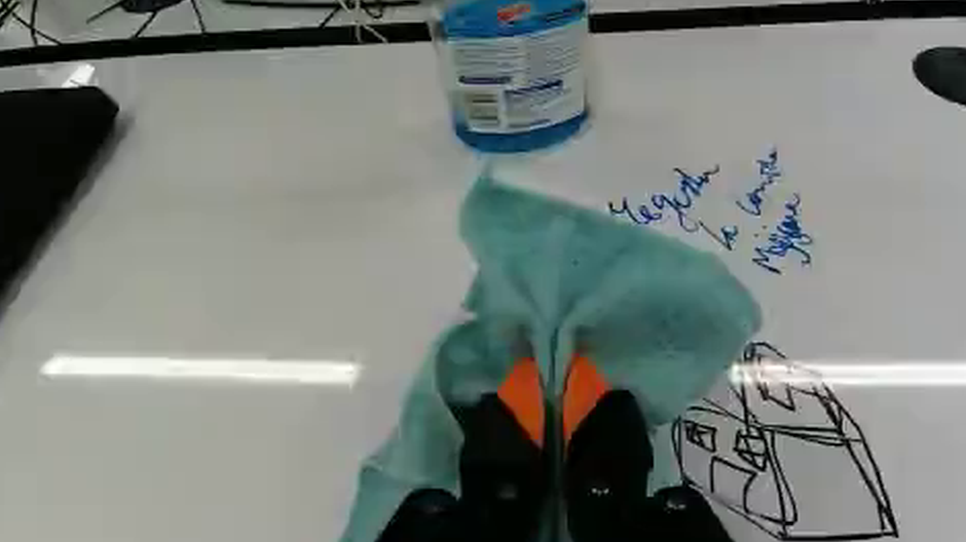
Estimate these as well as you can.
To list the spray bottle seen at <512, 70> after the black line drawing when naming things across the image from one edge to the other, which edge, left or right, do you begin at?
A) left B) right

B) right

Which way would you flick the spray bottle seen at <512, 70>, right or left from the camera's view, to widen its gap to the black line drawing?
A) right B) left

B) left

